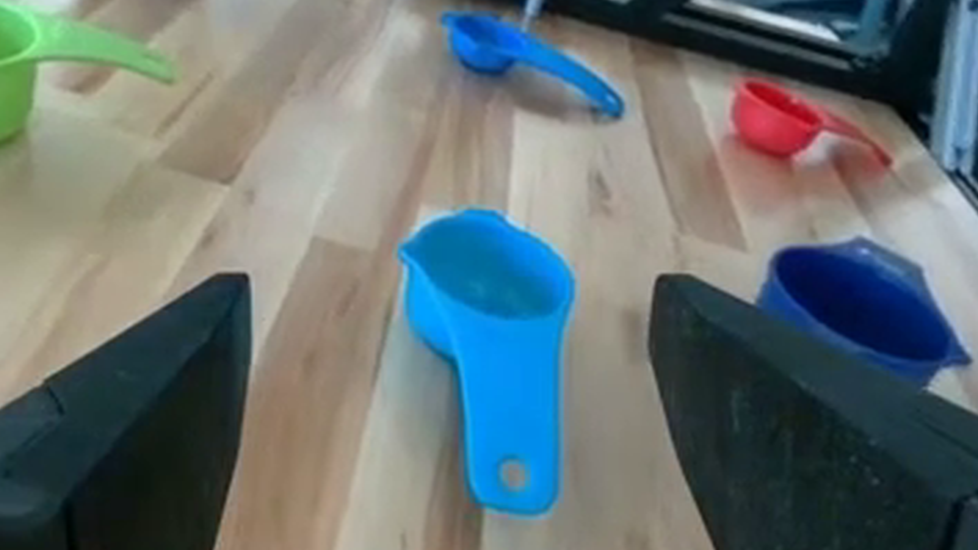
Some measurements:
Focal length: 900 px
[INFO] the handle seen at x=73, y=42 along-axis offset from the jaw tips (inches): 11.9
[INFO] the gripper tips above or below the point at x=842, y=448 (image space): above
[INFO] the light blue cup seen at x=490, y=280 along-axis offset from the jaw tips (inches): 9.2
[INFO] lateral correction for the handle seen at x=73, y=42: left
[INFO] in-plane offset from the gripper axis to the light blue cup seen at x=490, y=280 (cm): 3.4 right; 11.7 down
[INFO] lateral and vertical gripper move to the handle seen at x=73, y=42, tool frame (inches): 6.0 left; 1.3 down
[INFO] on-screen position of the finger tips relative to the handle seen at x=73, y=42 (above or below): below
